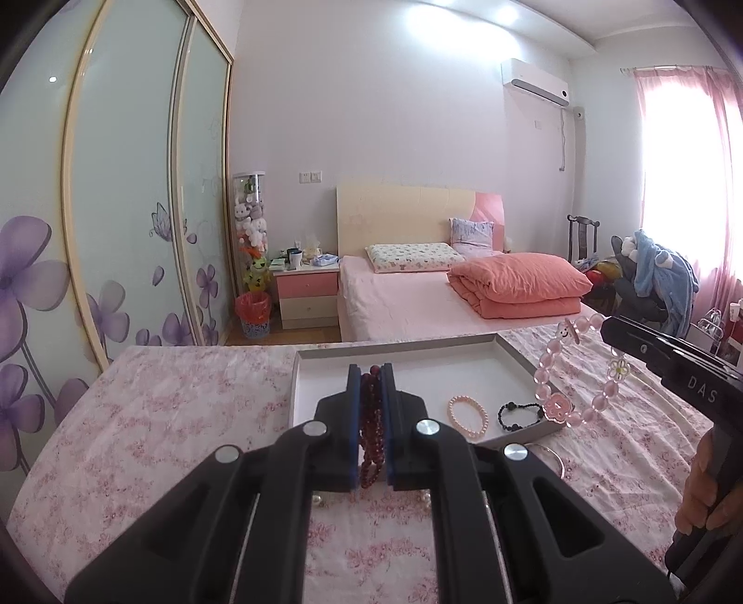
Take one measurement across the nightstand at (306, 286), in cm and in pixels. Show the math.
Physical size ≈ 46.7 cm
Opposite edges: (305, 264), (309, 327)
Size in pixels = √((309 - 305)² + (327 - 264)²) = 63 px
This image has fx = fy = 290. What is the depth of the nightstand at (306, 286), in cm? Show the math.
Depth = focal length · physical size / size in pixels = 290 · 46.7 / 63 = 215.0 cm
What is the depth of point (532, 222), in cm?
248.6
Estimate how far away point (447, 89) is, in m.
1.91
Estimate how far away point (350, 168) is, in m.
2.07
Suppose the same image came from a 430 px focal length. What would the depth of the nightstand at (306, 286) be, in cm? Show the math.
Depth = focal length · physical size / size in pixels = 430 · 46.7 / 63 = 318.7 cm
